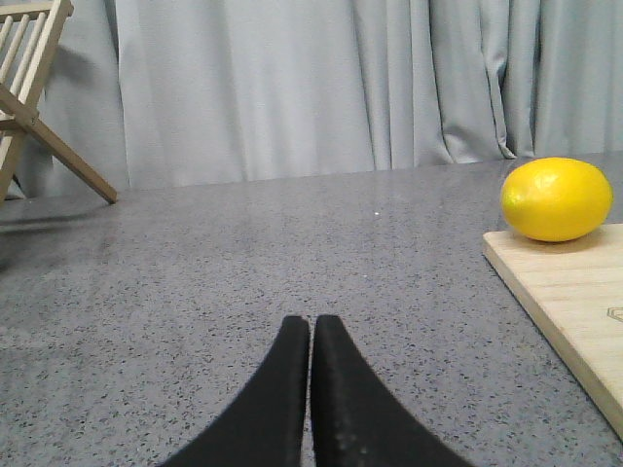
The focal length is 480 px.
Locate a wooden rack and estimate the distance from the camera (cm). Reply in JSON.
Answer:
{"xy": [34, 89], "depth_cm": 53.2}

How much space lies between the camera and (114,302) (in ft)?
1.282

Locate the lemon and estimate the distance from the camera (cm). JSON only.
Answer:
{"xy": [555, 198], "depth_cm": 33.8}

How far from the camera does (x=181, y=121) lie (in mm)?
713

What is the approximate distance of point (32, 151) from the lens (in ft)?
2.432

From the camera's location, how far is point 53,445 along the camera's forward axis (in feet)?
0.804

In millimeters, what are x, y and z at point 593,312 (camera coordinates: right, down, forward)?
(162, 57, 279)

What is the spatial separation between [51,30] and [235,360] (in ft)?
1.612

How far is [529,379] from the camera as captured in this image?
25.7 centimetres

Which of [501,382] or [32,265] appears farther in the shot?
[32,265]

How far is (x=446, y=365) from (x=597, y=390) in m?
0.074

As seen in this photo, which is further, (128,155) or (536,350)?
(128,155)

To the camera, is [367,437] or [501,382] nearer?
[367,437]

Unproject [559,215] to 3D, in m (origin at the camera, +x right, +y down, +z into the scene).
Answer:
(0.173, 0.001, 0.339)

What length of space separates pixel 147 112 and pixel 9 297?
1.190 feet

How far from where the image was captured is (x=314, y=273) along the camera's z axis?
40.5 centimetres

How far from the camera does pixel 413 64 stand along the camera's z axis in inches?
26.29

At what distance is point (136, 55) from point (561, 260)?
0.600 m

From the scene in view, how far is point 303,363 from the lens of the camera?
0.294 ft
